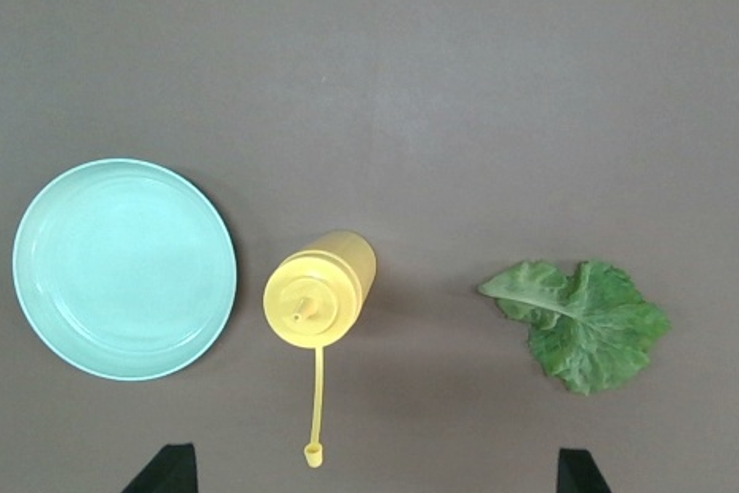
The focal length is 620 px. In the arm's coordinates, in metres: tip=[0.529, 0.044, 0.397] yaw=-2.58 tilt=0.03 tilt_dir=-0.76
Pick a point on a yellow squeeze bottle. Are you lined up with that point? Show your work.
Yellow squeeze bottle: at (316, 292)
Where the gripper would land: (412, 269)
Error right in the image ≈ -0.058 m
Error up in the image ≈ 0.008 m (measured in the arm's xy plane; from this camera angle, the point appears below the landing spot)
Image right, in the arm's axes = (cos(yaw), sin(yaw)) = (cos(-2.58), sin(-2.58)) = (-0.846, -0.533)
Image up, in the arm's axes = (-sin(yaw), cos(yaw)) = (0.533, -0.846)
Move = error right * image right + error up * image up = -0.058 * (-0.846, -0.533) + 0.008 * (0.533, -0.846) = (0.053, 0.024) m
Target = tip + move = (0.529, 0.044) + (0.053, 0.024) = (0.582, 0.068) m
Distance to move = sqrt(0.053^2 + 0.024^2) = 0.058 m
Lined up (within 0.02 m)? 0.058 >= 0.02, so no
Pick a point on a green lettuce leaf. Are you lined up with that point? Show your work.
Green lettuce leaf: at (595, 328)
Where the gripper would land: (412, 269)
Error right in the image ≈ 0.164 m
Error up in the image ≈ -0.053 m
Image right, in the arm's axes = (cos(yaw), sin(yaw)) = (cos(-2.58), sin(-2.58)) = (-0.846, -0.533)
Image up, in the arm's axes = (-sin(yaw), cos(yaw)) = (0.533, -0.846)
Move = error right * image right + error up * image up = 0.164 * (-0.846, -0.533) + (-0.053) * (0.533, -0.846) = (-0.167, -0.043) m
Target = tip + move = (0.529, 0.044) + (-0.167, -0.043) = (0.362, 0.001) m
Distance to move = sqrt((-0.167)^2 + (-0.043)^2) = 0.172 m
Lined up (within 0.02 m)? 0.172 >= 0.02, so no
